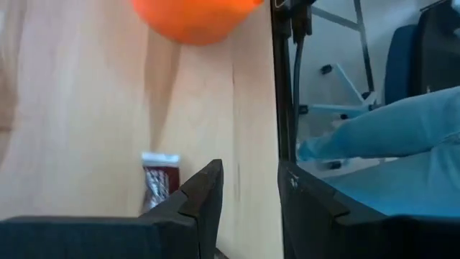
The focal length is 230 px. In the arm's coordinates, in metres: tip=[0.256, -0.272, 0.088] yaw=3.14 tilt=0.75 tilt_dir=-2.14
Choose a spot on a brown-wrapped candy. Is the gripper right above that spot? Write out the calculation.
Brown-wrapped candy: at (159, 183)
Going straight down, the gripper lands at: (191, 182)
Gap right in the image ≈ -0.028 m
Gap up in the image ≈ -0.002 m
Image right, in the arm's axes = (cos(yaw), sin(yaw)) = (cos(3.14), sin(3.14)) = (-1.000, 0.002)
Image up, in the arm's axes = (-sin(yaw), cos(yaw)) = (-0.002, -1.000)
Move = gap right × image right + gap up × image up = -0.028 × (-1.000, 0.002) + (-0.002) × (-0.002, -1.000) = (0.028, 0.002) m
Goal = tip + move = (0.256, -0.272) + (0.028, 0.002) = (0.284, -0.270) m
Distance to move = √(0.028² + 0.002²) = 0.028 m
Lined up (within 0.02 m)? 0.028 ≥ 0.02, so no
